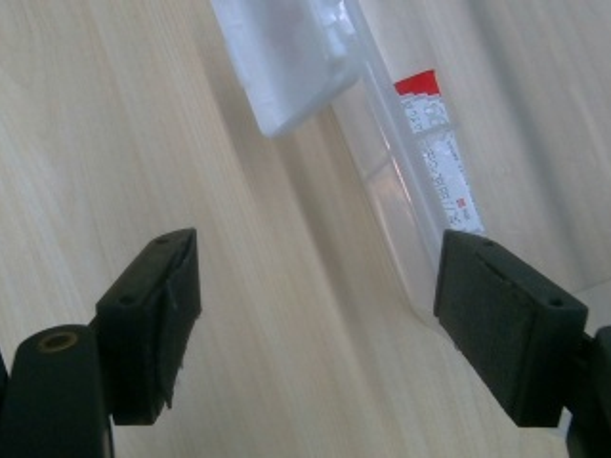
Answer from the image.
Pick the nearer of the latch near (x=296, y=65) and the spot at pixel (x=252, y=270). Use a full sentence.
The latch near (x=296, y=65) and the spot at pixel (x=252, y=270) differ in depth, and the closer of them is the latch near (x=296, y=65).
How far from the camera would you say the spot at pixel (x=480, y=407) is? (Unit: m) Use a full sentence.
The spot at pixel (x=480, y=407) is at a depth of 0.225 m.
Need to know the nearer one: the spot at pixel (x=128, y=388) or the spot at pixel (x=247, y=266). Use a full sentence.
Weighing the spot at pixel (x=128, y=388) against the spot at pixel (x=247, y=266) for camera distance, the nearer is the spot at pixel (x=128, y=388).
Which is farther away in this picture, the spot at pixel (x=136, y=79) or the spot at pixel (x=587, y=405)? Use a full sentence.
Between the spot at pixel (x=136, y=79) and the spot at pixel (x=587, y=405), the greater distance from the camera belongs to the spot at pixel (x=136, y=79).
